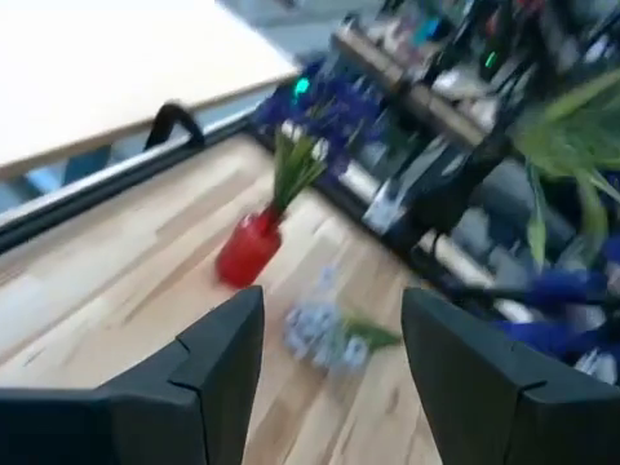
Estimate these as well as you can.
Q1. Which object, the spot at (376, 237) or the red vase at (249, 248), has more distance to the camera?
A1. The spot at (376, 237) is further.

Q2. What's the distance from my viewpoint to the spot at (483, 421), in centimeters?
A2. The camera is 6.9 cm from the spot at (483, 421).

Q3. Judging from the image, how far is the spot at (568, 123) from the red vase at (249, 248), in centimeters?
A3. About 34.6 cm apart.

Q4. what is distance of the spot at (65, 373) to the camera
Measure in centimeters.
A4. Roughly 38.1 cm.

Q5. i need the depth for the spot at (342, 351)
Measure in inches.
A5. Somewhere near 22.2 in.

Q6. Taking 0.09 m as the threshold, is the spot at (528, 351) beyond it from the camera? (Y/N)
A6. N

